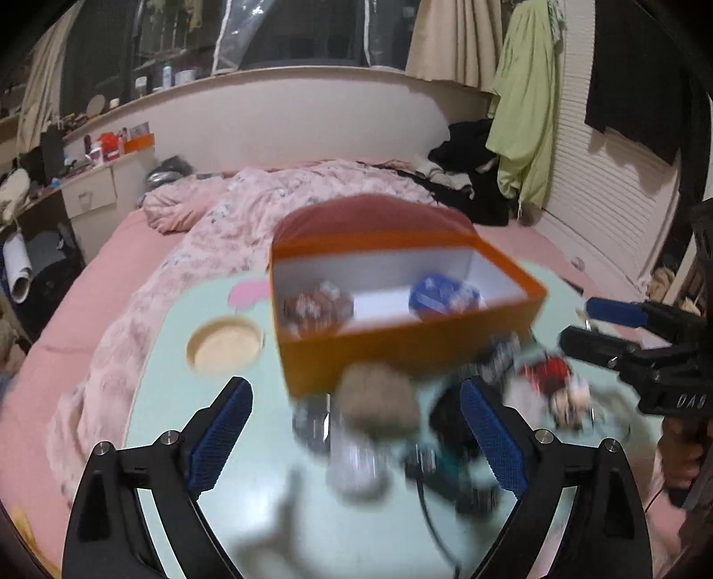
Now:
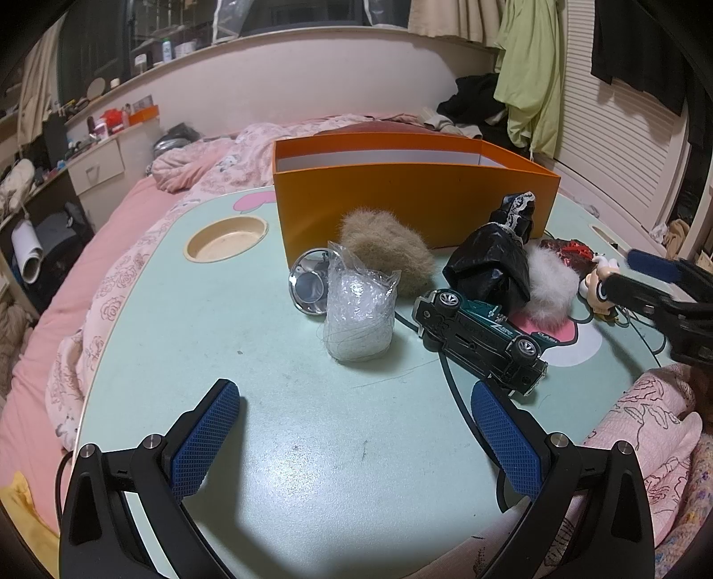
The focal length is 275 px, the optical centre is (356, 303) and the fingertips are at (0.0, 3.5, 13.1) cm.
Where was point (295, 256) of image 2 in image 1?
[295, 394]
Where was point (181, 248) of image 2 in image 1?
[180, 352]
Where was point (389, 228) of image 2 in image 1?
[383, 393]
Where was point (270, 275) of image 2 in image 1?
[271, 401]
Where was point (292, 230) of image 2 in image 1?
[292, 377]
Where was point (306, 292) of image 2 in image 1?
[308, 432]
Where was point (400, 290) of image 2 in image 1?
[390, 434]
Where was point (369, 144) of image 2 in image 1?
[363, 249]
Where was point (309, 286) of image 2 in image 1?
[310, 427]
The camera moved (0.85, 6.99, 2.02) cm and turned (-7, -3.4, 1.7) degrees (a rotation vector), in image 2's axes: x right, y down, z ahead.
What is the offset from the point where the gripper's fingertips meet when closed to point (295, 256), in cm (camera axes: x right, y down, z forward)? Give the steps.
In image 1: (295, 394)
Lens distortion: small
Without the rotation = (295, 394) rotated by (7, 3.4, -1.7) degrees = (316, 359)
Parallax in y = 359 − 256 = 103 px
Pixels from centre = 359 − 303 = 56 px
Depth = (focal length × move down − pixels from centre × move ahead) / parallax = (275 × 6.99 − 56 × 2.02) / 103 = (1922.25 − 113.12) / 103 = 1809.13 / 103 = 17.6 cm
Right of the camera = (x − centre x) × depth / focal length = (295 − 356) × 17.6 / 275 = -3.9 cm
Down from the camera = (y − centre y) × depth / focal length = (256 − 303) × 17.6 / 275 = -3.0 cm
From the fingertips = (right, down, depth) − fingertips = (-3.9, -3.0, 17.6) − (0.0, 3.5, 13.1) = (-3.9, -6.5, 4.5) cm
If I closed now, would that point be between the fingertips? no
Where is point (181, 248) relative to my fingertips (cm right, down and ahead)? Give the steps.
In image 1: (180, 352)
Lens distortion: too large to triangulate
Depth by eye ≈ 20.7 cm
Right of the camera ≈ -15.7 cm
Down from the camera ≈ -5.0 cm
From the fingertips = (right, down, depth) − fingertips = (-15.7, -5.0, 20.7) − (0.0, 3.5, 13.1) = (-15.7, -8.5, 7.6) cm
If I closed now, would that point be between the fingertips? no
